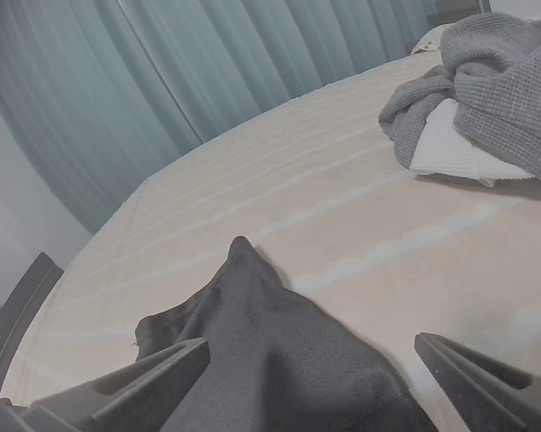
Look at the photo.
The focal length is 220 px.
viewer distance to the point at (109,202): 164 cm.
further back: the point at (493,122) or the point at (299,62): The point at (299,62).
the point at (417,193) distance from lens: 15 cm.
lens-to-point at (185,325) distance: 15 cm.
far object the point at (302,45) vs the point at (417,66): The point at (302,45).
